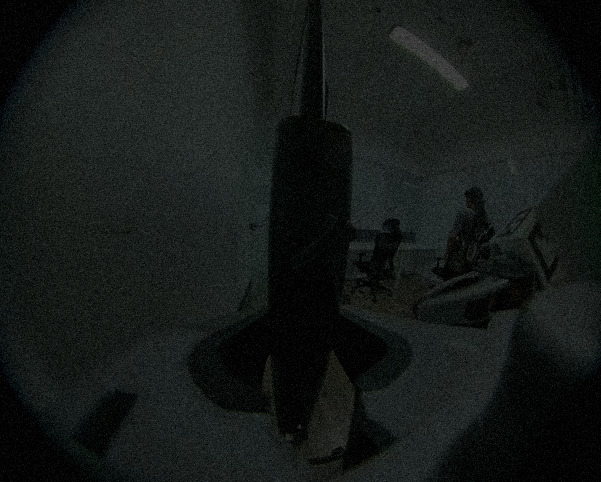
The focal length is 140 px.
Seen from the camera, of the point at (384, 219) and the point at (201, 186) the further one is the point at (384, 219).
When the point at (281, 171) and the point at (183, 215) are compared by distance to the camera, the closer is the point at (281, 171).
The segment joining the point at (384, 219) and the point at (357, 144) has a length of 160 centimetres.
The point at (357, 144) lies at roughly 238 centimetres from the camera.
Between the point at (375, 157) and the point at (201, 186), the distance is 306 centimetres.
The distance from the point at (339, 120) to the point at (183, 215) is 307 centimetres.
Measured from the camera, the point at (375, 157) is 246 centimetres away.
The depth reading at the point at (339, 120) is 226 centimetres.
